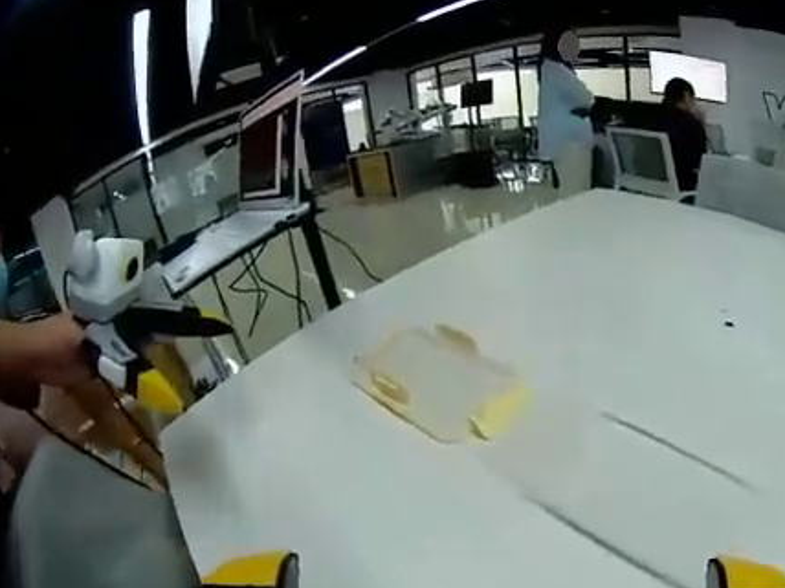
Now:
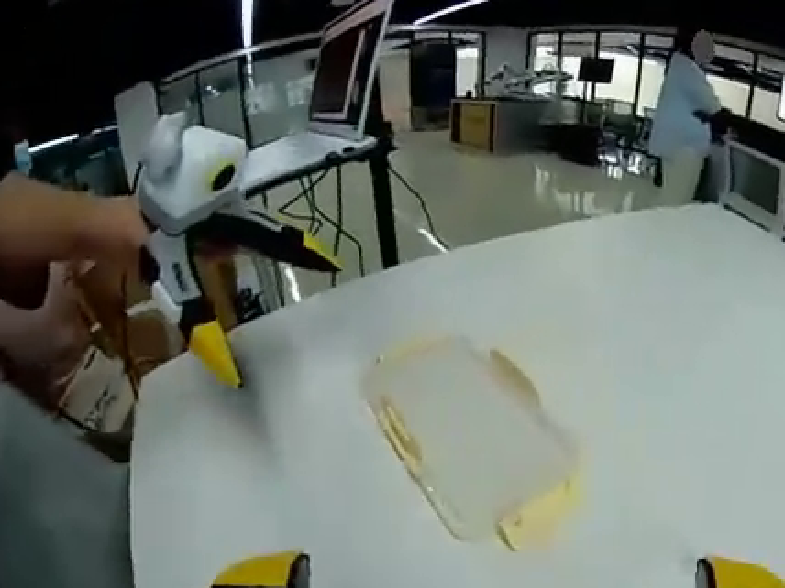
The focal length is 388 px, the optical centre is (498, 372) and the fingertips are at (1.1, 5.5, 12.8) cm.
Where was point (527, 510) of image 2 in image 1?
[490, 412]
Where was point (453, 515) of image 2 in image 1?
[437, 431]
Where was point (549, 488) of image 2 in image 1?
[503, 397]
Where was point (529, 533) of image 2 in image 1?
[496, 426]
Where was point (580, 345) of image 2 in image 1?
[503, 311]
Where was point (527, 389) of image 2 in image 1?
[468, 344]
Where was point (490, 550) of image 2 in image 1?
[469, 444]
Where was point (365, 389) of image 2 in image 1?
[351, 377]
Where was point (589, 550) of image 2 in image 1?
[541, 426]
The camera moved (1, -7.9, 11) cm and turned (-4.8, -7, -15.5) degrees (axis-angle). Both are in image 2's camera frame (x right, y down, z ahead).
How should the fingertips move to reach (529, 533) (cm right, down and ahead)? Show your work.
Match in image 1: (496, 426)
Lens distortion: too large to triangulate
Depth ≈ 22.4 cm
Right of the camera ≈ 1.9 cm
Down from the camera ≈ 9.9 cm
Offset = (right, down, depth) - fingertips = (1.9, 9.9, 22.4) - (1.1, 5.5, 12.8) = (0.8, 4.4, 9.6) cm
Between the fingers? no
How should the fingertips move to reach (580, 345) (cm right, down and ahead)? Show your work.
Match in image 1: (503, 311)
Lens distortion: small
With the camera's turn undone = (503, 311) rotated by (4.8, 7, 15.5) degrees = (572, 287)
Parallax in y = 287 - 345 = -58 px
Pixels from centre = 287 - 372 = -85 px
Depth = (focal length * move down - pixels from centre * move ahead) / parallax = (388 * (-7.9) - (-85) * 11) / (-58) = (-3065.2 - (-935)) / (-58) = -2130.2 / (-58) = 36.7 cm
Right of the camera ≈ 7.9 cm
Down from the camera ≈ -2.7 cm
Offset = (right, down, depth) - fingertips = (7.9, -2.7, 36.7) - (1.1, 5.5, 12.8) = (6.8, -8.2, 23.9) cm
Between the fingers? no
